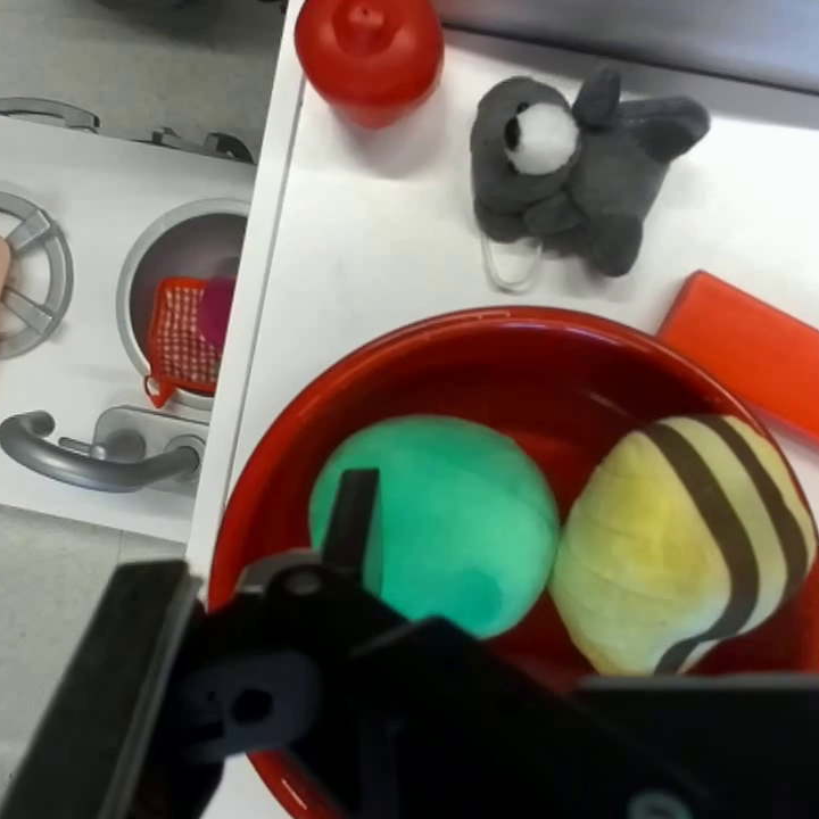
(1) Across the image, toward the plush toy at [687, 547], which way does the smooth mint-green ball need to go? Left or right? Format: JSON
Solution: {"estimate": "right"}
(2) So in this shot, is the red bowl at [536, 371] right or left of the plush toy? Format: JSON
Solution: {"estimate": "left"}
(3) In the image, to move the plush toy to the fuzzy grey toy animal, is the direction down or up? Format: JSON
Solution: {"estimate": "up"}
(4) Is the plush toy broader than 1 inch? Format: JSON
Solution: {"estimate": true}
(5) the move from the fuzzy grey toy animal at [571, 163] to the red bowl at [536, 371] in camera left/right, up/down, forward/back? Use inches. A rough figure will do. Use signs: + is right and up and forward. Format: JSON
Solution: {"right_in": 0, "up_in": -2, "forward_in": 0}
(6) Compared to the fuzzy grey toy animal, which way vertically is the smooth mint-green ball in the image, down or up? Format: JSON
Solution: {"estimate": "down"}
